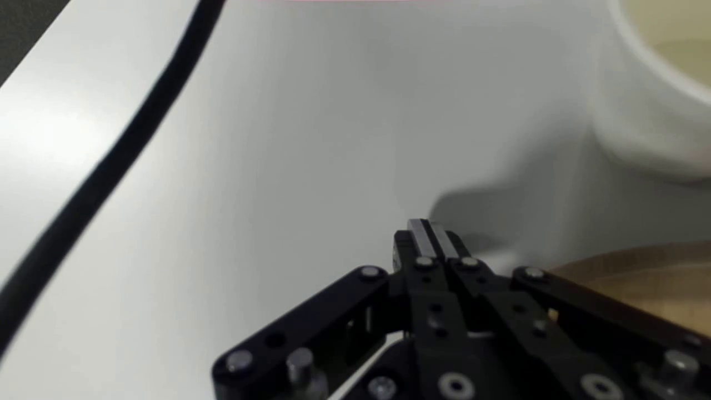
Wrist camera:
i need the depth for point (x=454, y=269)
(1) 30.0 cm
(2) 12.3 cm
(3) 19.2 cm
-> (2) 12.3 cm
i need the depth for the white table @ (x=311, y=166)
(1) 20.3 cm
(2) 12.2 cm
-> (1) 20.3 cm
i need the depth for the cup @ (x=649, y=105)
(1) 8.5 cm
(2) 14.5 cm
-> (2) 14.5 cm
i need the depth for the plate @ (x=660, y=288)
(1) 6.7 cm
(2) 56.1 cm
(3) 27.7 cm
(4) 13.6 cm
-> (4) 13.6 cm
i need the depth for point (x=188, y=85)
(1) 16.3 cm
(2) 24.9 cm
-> (2) 24.9 cm
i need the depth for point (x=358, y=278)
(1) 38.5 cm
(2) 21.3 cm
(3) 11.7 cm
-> (3) 11.7 cm
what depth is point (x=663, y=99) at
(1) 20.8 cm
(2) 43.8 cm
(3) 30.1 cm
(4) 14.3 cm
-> (4) 14.3 cm
